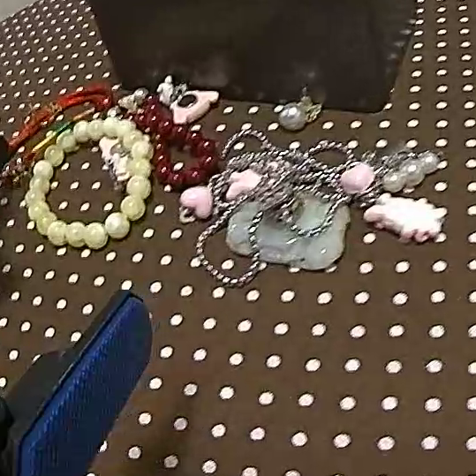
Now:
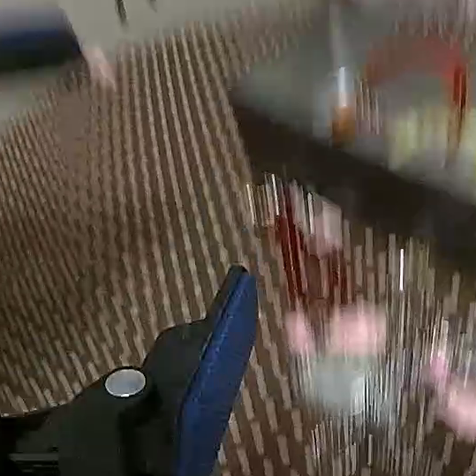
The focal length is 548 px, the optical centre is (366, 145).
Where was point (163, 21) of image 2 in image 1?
hidden
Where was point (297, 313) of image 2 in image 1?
[192, 184]
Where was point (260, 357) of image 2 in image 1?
[160, 237]
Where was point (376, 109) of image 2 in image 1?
hidden
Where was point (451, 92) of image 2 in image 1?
out of view
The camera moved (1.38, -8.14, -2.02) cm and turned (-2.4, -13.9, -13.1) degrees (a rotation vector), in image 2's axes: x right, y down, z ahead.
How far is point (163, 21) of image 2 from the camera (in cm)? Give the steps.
In image 1: hidden, so can't triangulate
Depth ≈ 92.9 cm
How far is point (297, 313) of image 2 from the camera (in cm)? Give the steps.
In image 1: (192, 184)
Lens distortion: too large to triangulate
Depth ≈ 24.3 cm
